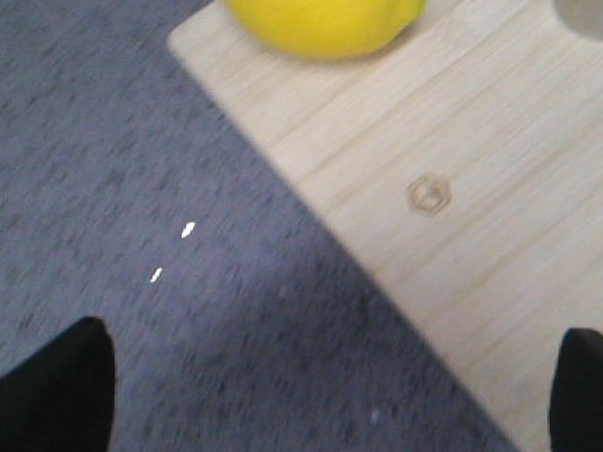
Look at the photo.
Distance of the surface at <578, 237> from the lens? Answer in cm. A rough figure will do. 26cm
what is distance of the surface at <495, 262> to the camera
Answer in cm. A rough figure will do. 26cm
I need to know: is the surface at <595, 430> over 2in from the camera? yes
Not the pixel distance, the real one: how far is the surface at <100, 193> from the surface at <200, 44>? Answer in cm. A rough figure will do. 8cm
